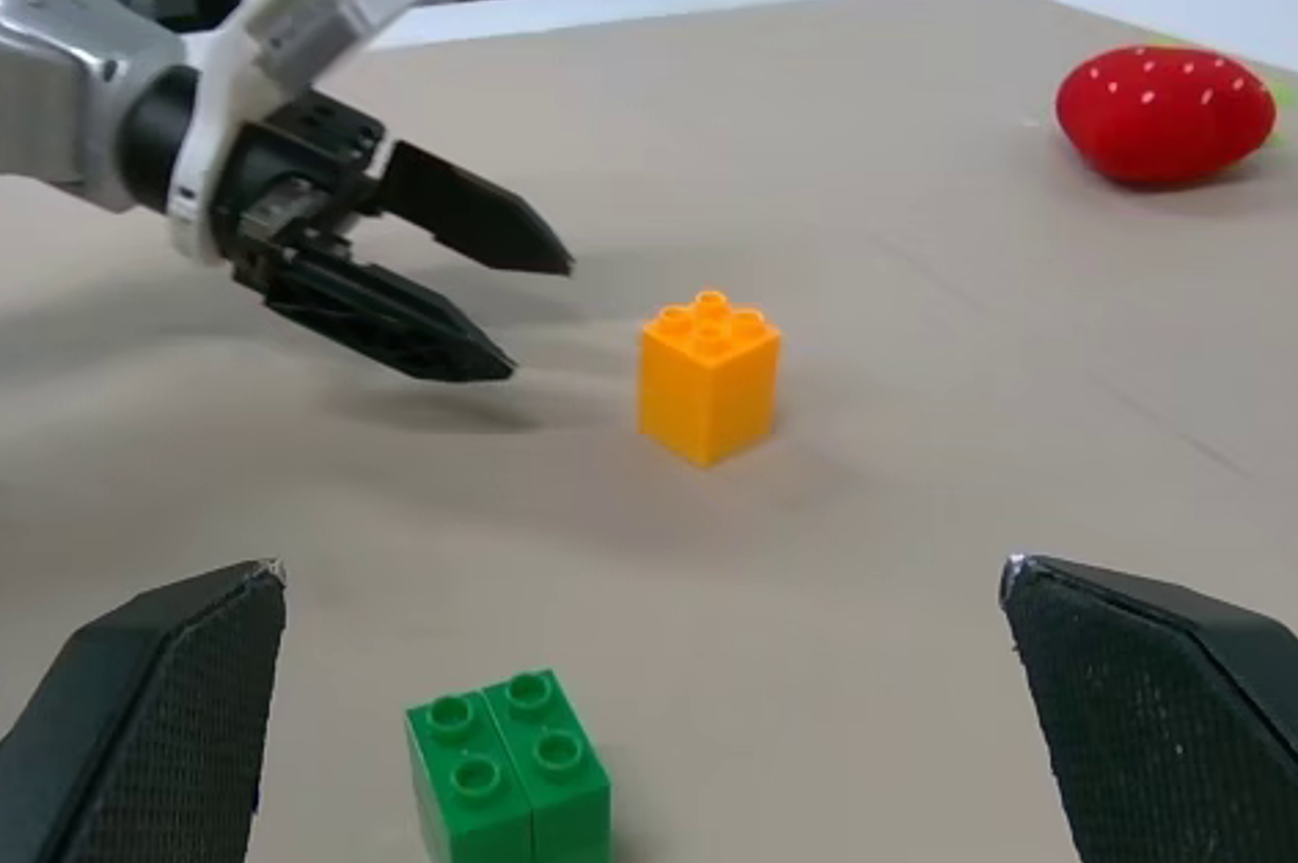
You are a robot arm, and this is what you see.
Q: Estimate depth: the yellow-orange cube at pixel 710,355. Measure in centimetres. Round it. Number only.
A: 31
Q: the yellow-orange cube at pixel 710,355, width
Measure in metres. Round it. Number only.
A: 0.04
